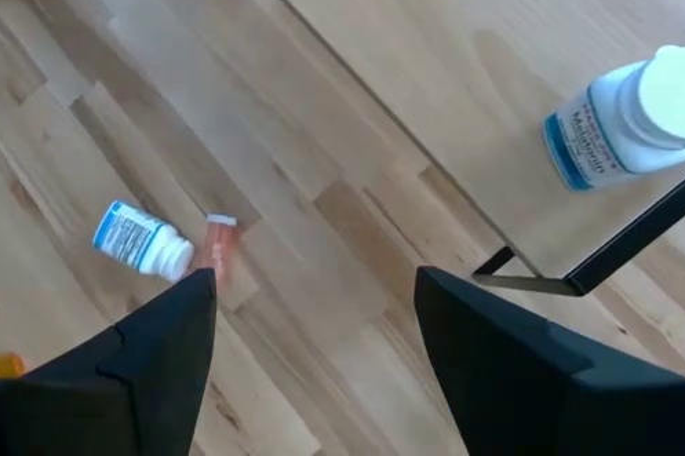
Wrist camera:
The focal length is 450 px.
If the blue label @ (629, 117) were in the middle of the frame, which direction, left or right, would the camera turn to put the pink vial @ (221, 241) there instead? Left.
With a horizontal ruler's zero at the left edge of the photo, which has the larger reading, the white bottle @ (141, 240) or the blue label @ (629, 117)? The blue label.
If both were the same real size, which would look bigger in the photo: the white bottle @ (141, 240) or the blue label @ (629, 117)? The blue label.
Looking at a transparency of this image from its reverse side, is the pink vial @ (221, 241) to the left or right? Right.
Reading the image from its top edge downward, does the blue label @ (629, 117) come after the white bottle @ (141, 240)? No.
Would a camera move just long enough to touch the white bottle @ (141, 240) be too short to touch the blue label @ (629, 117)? No.
